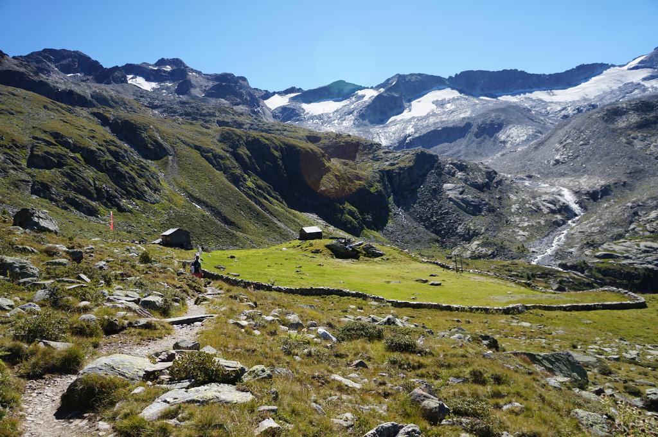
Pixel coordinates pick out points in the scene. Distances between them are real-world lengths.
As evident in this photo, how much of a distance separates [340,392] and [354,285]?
37321mm

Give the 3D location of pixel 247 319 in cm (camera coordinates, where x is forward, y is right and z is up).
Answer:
(2088, -460, -572)

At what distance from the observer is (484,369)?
16422 mm

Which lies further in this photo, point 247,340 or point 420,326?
point 420,326

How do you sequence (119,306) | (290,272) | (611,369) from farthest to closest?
1. (290,272)
2. (611,369)
3. (119,306)

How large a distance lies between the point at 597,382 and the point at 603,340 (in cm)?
1561

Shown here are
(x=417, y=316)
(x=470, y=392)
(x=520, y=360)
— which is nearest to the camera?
(x=470, y=392)

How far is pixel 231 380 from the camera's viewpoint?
39.2ft

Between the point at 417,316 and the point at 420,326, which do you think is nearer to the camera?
the point at 420,326

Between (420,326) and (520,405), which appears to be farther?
(420,326)

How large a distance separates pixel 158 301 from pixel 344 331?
10.6 meters

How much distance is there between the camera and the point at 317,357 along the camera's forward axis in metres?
16.1

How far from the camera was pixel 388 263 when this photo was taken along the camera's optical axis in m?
77.8

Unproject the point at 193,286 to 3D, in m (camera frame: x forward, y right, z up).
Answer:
(29.98, -10.99, -5.56)

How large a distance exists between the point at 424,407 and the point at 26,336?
44.7 feet

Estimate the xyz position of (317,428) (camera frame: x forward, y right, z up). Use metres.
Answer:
(10.12, -0.31, -5.77)

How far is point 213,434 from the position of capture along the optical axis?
28.5 ft

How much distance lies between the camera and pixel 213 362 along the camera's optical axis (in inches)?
474

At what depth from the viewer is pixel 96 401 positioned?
10.1 metres

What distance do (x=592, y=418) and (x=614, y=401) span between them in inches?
231

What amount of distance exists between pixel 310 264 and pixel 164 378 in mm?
53052

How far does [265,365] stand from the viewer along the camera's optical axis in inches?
546

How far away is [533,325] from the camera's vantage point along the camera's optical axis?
1521 inches
